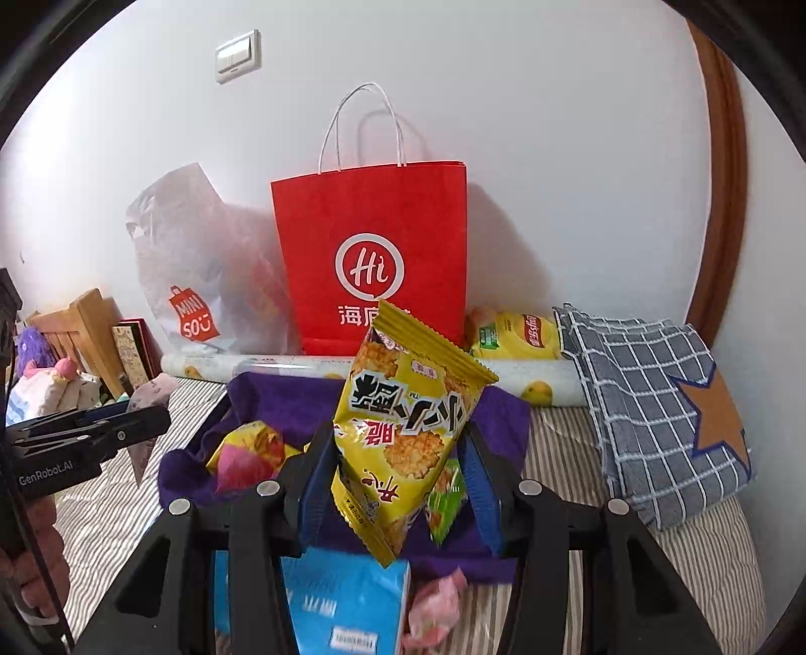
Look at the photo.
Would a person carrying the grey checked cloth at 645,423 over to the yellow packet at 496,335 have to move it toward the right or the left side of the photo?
Left.
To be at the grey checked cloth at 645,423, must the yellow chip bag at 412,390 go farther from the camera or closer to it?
Farther.
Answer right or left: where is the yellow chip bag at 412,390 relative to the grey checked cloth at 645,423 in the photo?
Left.
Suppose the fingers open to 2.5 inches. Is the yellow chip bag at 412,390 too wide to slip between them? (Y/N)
N.
